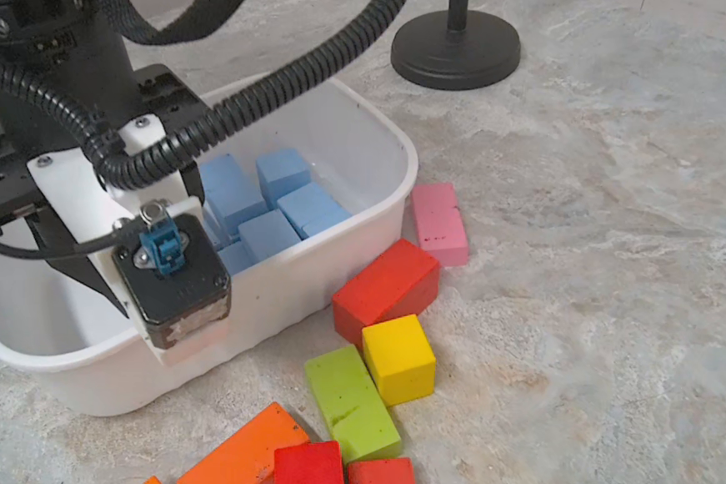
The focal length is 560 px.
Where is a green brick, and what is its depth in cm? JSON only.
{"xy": [357, 417], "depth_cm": 28.0}
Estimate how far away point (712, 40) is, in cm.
50.7
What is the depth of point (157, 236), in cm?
18.8
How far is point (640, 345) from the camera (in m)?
0.311
